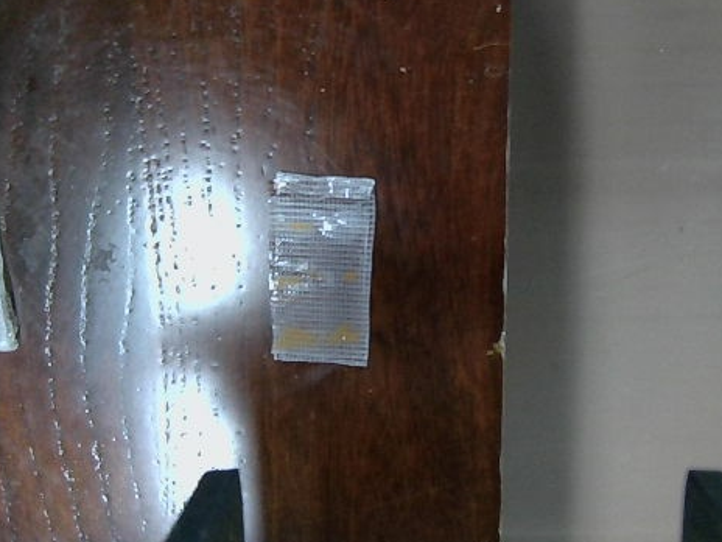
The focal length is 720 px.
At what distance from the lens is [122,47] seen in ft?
0.709

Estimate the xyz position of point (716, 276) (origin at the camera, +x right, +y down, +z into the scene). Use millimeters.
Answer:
(212, 3, 422)

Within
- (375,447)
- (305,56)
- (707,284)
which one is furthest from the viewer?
(707,284)

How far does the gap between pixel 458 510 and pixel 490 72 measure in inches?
5.56

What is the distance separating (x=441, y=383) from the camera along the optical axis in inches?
9.13

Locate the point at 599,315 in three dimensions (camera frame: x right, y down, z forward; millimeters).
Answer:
(144, 27, 430)

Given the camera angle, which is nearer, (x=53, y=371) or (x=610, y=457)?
(x=53, y=371)

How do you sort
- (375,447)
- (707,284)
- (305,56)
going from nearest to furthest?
(305,56), (375,447), (707,284)

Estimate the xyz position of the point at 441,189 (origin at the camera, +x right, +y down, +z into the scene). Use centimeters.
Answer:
(2.5, -2.5, 21.9)

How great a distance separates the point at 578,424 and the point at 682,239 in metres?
0.129

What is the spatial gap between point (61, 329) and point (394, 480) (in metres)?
0.118

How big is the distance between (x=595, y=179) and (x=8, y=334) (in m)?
0.315

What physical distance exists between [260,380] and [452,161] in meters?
0.093

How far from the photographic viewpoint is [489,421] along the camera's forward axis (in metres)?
0.233

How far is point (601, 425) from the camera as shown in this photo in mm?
444

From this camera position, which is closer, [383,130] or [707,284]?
[383,130]

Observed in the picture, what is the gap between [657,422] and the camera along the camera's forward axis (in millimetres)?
442

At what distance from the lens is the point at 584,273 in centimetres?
42.5

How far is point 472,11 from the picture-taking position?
20.8 cm

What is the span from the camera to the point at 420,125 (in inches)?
8.50

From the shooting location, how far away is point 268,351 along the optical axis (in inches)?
9.17

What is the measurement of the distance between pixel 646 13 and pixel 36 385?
35.5 cm
